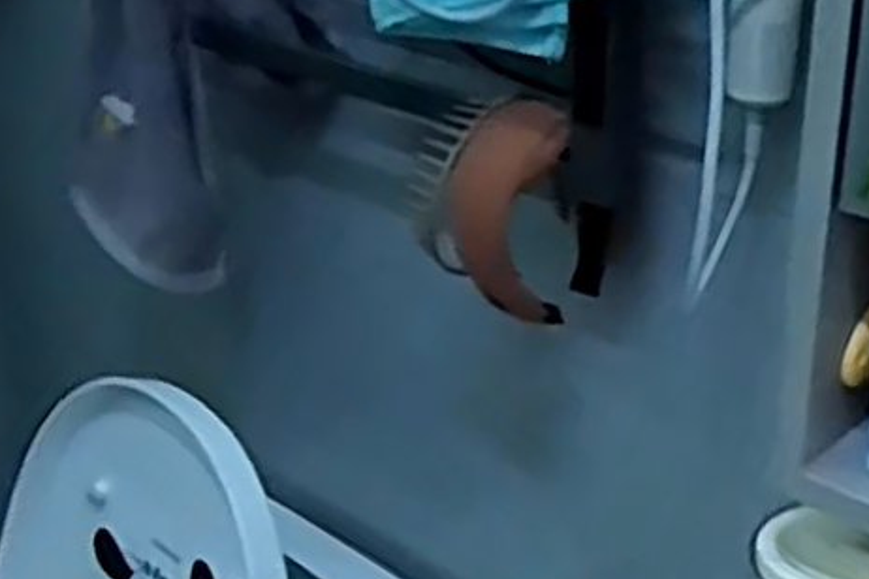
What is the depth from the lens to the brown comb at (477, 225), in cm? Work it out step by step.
Edge pixels: (518, 98), (518, 321)
Real span across the view ≈ 14.1 cm
Apparent span = 321 − 98 = 223 px
Focal length ≈ 1270 px
Depth = focal length × real span ÷ apparent span = 1270 × 14.1 ÷ 223 = 80.3 cm
